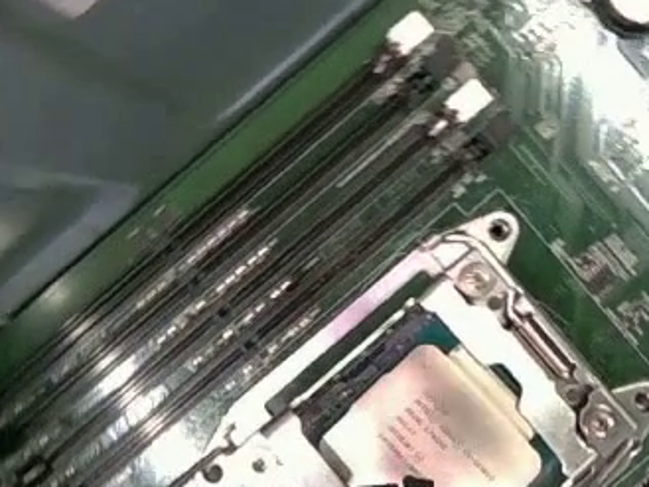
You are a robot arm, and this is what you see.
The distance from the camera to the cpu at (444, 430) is 7 inches.
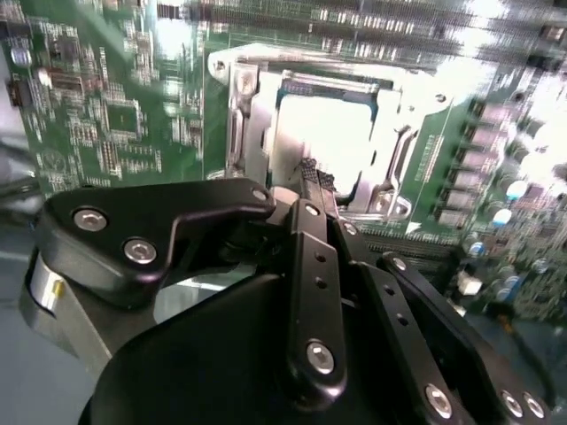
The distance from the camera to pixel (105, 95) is 6 inches.
